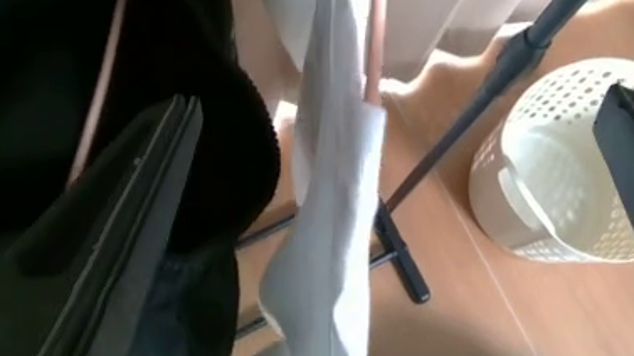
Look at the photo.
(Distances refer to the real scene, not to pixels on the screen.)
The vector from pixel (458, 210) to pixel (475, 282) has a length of 0.6 feet.
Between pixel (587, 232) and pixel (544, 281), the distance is 0.5 feet.
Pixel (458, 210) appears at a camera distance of 4.2 feet.
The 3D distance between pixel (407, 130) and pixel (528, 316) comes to 1.7 feet.
